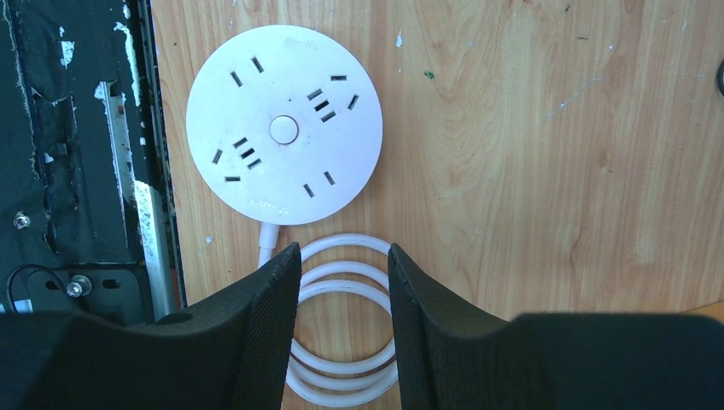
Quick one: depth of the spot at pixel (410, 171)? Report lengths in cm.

Approximately 22 centimeters.

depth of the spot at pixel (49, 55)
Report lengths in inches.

Approximately 8 inches.

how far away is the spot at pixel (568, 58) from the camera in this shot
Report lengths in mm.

Approximately 207 millimeters.

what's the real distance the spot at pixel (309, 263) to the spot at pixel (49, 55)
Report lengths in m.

Approximately 0.19 meters.

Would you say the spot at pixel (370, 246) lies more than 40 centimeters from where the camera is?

Nope.

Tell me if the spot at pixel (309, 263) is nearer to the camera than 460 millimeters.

Yep.

